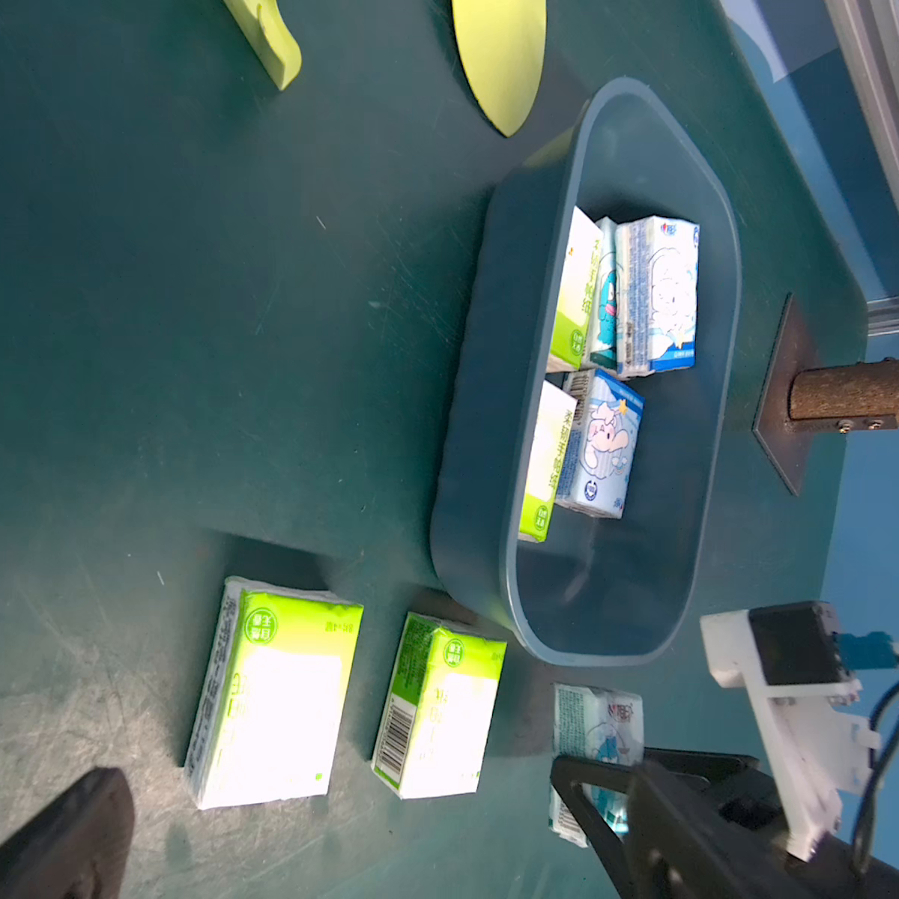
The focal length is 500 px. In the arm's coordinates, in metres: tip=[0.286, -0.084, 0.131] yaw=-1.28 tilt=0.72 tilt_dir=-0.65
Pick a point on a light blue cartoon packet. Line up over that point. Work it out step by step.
Light blue cartoon packet: at (595, 733)
Spot straight below the gripper: (203, 602)
Error right in the image ≈ 0.188 m
Error up in the image ≈ -0.089 m
Image right, in the arm's axes = (cos(yaw), sin(yaw)) = (cos(-1.28), sin(-1.28)) = (0.287, -0.958)
Image up, in the arm's axes = (-sin(yaw), cos(yaw)) = (0.958, 0.287)
Move = error right · image right + error up · image up = 0.188 · (0.287, -0.958) + (-0.089) · (0.958, 0.287) = (-0.031, -0.206) m
New position = tip + move = (0.286, -0.084) + (-0.031, -0.206) = (0.255, -0.290) m
Length of the move = √((-0.031)² + (-0.206)²) = 0.208 m
Lined up to begin with (within 0.02 m)? 0.208 ≥ 0.02, so no
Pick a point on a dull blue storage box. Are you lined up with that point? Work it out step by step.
Dull blue storage box: at (477, 436)
Spot straight below the gripper: (203, 602)
Error right in the image ≈ 0.109 m
Error up in the image ≈ 0.058 m
Image right, in the arm's axes = (cos(yaw), sin(yaw)) = (cos(-1.28), sin(-1.28)) = (0.287, -0.958)
Image up, in the arm's axes = (-sin(yaw), cos(yaw)) = (0.958, 0.287)
Move = error right · image right + error up · image up = 0.109 · (0.287, -0.958) + 0.058 · (0.958, 0.287) = (0.087, -0.088) m
New position = tip + move = (0.286, -0.084) + (0.087, -0.088) = (0.373, -0.172) m
Length of the move = √(0.087² + (-0.088)²) = 0.124 m
Lined up (within 0.02 m)? 0.124 ≥ 0.02, so no
